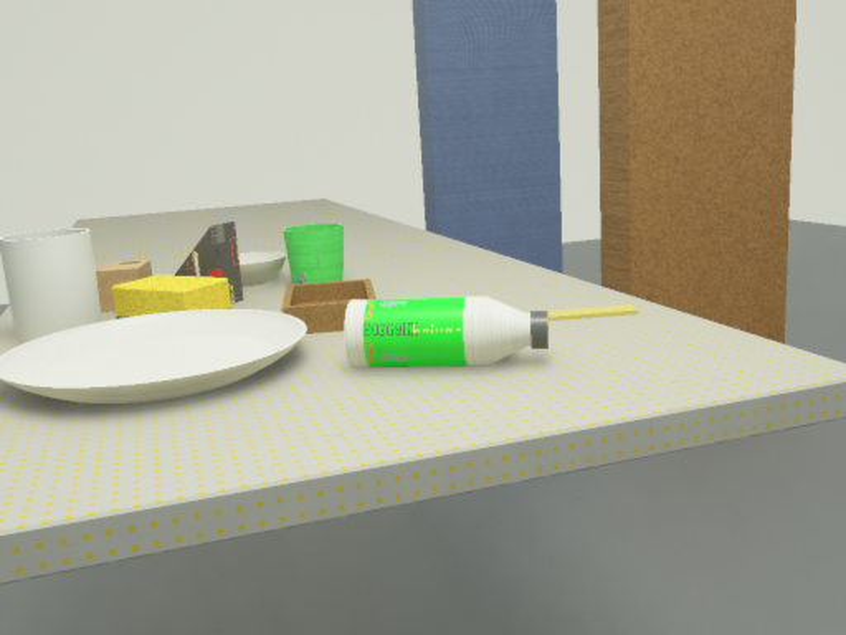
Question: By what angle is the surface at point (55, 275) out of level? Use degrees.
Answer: approx. 90 deg

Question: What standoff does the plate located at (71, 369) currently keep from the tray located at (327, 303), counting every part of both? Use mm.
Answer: approx. 7 millimetres

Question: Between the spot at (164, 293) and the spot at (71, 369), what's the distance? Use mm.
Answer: approx. 178 millimetres

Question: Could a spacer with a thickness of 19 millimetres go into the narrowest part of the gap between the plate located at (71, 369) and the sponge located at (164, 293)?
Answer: yep

